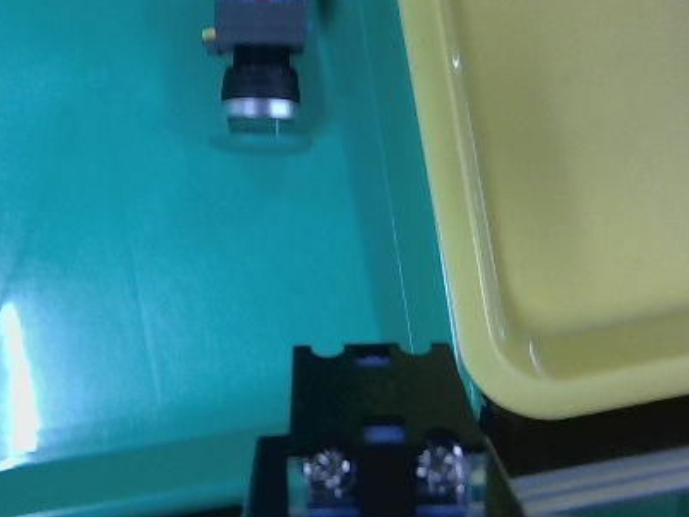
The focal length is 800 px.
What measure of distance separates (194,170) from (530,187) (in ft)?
0.436

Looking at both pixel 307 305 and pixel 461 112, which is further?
pixel 307 305

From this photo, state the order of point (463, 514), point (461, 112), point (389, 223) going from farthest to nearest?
point (389, 223) > point (461, 112) > point (463, 514)

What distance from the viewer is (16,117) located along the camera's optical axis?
11.82 inches

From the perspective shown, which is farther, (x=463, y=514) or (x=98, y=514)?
(x=98, y=514)

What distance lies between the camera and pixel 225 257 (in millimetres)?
314

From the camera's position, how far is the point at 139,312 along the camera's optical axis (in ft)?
1.033

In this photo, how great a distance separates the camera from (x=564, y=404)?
0.994ft

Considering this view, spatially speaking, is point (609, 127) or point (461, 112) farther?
point (609, 127)

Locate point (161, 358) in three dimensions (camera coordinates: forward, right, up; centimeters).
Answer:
(31.8, -7.3, -4.0)

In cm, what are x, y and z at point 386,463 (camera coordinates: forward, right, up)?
(11.8, 0.6, -2.9)

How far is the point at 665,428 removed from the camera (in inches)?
13.34

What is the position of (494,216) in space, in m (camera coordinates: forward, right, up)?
(0.319, 0.059, 0.017)

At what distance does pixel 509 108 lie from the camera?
31.2 centimetres

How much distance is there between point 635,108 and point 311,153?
5.08 inches

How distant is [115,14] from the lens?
0.297m

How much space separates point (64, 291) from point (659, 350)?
9.07 inches

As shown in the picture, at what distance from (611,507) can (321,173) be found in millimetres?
155

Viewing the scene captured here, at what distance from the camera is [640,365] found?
1.000 feet

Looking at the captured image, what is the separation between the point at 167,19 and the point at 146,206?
0.073 m

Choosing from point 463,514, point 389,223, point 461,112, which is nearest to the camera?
point 463,514

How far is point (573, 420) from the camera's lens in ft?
1.102
